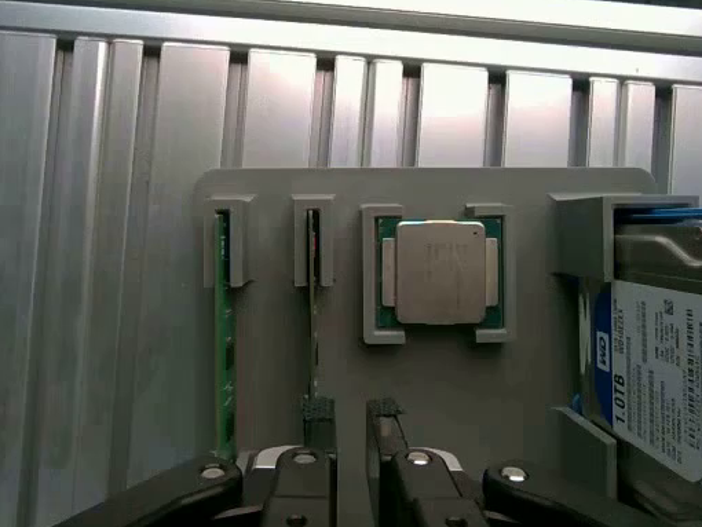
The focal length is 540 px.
Question: For my lab report, what is the width of the silver processor chip at pixel [439, 253], in m? Digits only.
Answer: 0.037

